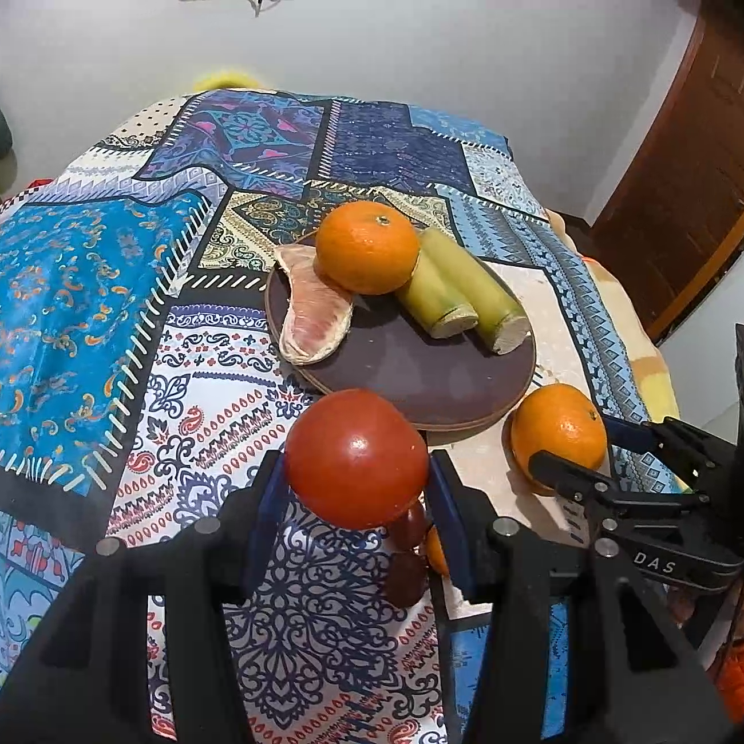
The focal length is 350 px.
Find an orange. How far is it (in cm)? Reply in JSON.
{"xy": [368, 246], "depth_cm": 18.6}
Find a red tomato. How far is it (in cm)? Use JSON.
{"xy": [356, 463], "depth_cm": 10.3}
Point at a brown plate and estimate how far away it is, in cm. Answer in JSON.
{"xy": [448, 383], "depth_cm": 21.8}
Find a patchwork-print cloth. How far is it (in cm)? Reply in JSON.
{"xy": [174, 210], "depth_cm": 23.5}
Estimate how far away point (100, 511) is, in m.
0.12
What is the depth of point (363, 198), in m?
0.34
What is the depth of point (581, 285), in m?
0.33
